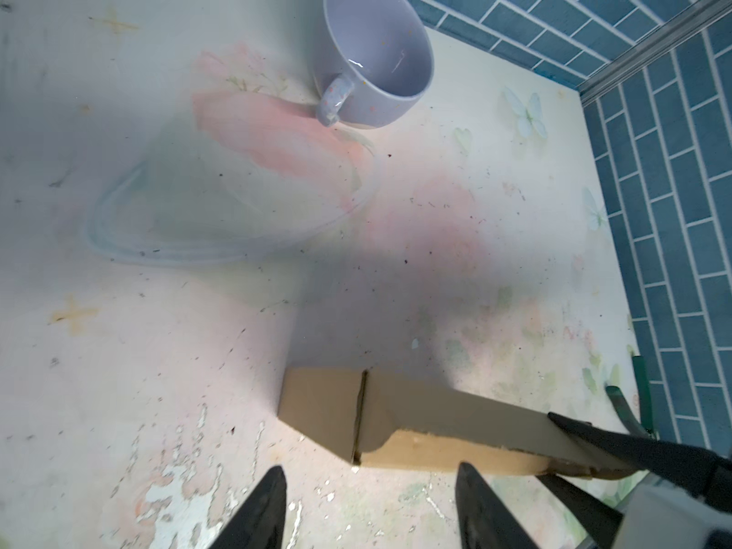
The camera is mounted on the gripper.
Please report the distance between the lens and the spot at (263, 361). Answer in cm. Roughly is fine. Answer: I'd estimate 26 cm.
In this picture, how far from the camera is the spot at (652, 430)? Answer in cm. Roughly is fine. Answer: Somewhere near 54 cm.
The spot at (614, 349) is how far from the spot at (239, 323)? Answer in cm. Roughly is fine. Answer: Roughly 64 cm in a straight line.
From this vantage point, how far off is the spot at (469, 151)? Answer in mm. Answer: Estimated at 459 mm.
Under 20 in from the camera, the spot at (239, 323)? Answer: yep
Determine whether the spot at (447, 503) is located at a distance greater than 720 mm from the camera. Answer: nope
